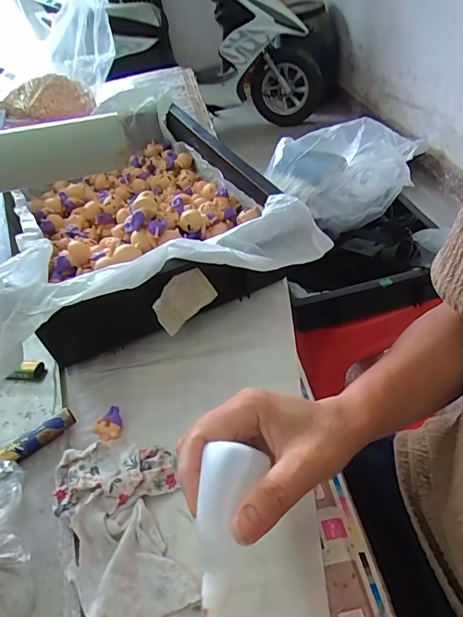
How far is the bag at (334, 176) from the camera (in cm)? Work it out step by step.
Edges: (264, 175), (410, 175)
Physical span ≈ 28.1 cm
Span in pixels = 410 − 264 = 146 px
Focal length ≈ 440 px
Distance = focal length × physical span ÷ span in pixels = 440 × 28.1 ÷ 146 = 84.7 cm
